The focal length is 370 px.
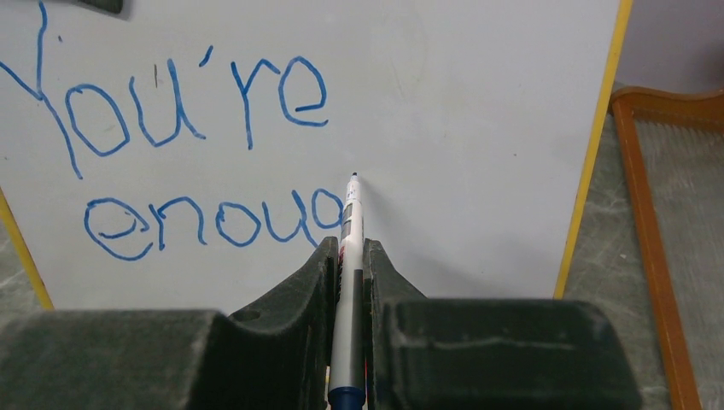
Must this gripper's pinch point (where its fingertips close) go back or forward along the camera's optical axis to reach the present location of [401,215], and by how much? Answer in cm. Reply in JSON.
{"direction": "forward", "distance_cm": 7.8}

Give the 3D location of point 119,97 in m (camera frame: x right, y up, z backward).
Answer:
(-0.131, 0.055, -0.192)

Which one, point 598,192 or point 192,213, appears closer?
point 192,213

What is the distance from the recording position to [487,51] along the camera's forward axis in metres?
0.192

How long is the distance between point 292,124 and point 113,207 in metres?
0.118

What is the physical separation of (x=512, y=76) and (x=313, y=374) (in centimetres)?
18.0

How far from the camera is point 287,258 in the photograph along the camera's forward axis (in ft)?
0.773

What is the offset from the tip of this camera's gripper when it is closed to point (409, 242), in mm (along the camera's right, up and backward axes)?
(31, -6, -86)

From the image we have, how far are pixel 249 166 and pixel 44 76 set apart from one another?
0.109m

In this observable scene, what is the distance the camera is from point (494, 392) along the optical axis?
30 millimetres

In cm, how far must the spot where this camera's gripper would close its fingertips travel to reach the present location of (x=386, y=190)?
7.8

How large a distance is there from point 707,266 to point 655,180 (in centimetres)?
10.4

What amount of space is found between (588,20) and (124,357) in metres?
0.231

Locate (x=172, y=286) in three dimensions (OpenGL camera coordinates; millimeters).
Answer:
(-127, -54, -238)

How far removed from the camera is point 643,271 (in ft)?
1.199

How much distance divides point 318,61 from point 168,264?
0.156 meters

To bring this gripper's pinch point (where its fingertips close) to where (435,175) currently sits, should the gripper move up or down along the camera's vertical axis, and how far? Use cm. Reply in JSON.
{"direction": "up", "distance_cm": 3.5}

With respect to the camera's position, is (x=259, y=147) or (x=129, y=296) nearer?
(x=259, y=147)

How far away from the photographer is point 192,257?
231mm

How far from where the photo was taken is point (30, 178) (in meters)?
0.205

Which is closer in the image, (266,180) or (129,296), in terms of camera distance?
(266,180)

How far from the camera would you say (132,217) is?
0.218 m

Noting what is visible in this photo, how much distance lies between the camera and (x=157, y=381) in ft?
0.103

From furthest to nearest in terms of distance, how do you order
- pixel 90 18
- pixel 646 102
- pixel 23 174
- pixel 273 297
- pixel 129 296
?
pixel 646 102
pixel 129 296
pixel 23 174
pixel 90 18
pixel 273 297

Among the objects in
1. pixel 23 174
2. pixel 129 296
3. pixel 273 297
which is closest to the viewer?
pixel 273 297

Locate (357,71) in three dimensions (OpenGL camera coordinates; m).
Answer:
(-0.006, 0.069, -0.193)

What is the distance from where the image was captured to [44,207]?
0.697ft
